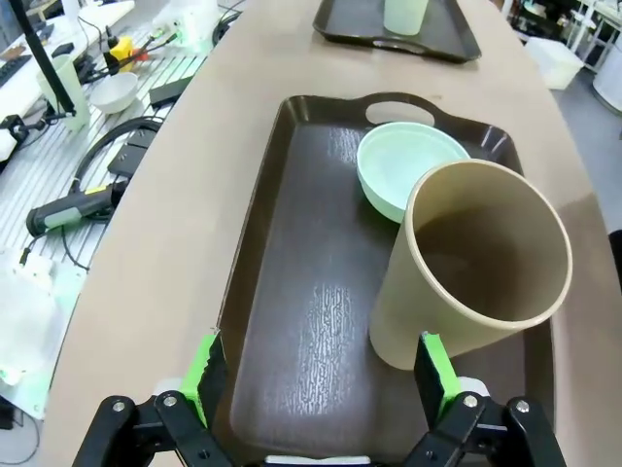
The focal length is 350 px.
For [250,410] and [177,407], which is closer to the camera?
[177,407]

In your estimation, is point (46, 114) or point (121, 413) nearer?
point (121, 413)

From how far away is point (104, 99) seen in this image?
2.037ft

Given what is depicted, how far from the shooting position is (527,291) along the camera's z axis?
17.0cm

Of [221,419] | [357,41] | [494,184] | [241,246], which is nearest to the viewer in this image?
[494,184]

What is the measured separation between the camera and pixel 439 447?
7.1cm

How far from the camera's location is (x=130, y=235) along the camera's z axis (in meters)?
0.329

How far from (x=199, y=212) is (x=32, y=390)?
0.367 meters

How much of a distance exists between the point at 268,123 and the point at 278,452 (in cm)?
35.1

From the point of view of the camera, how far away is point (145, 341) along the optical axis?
0.276 meters

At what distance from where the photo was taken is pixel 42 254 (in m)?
0.470

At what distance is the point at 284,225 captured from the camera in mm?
331

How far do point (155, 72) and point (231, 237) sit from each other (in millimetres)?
641

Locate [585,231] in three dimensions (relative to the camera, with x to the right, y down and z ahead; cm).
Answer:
(32.7, -1.3, 33.9)

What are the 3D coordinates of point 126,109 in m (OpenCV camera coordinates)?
(-0.407, -0.285, 0.646)

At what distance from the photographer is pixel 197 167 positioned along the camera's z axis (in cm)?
37.4

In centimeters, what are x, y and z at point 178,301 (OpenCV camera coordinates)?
(-12.3, 5.3, 29.6)

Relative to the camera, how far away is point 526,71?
0.508m

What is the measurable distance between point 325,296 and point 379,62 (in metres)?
0.380

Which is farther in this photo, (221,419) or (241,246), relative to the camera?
(241,246)

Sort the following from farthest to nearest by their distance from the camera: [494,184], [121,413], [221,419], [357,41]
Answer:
[357,41] → [221,419] → [494,184] → [121,413]

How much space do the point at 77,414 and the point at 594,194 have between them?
64.3 cm

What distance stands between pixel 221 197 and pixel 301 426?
0.233 metres
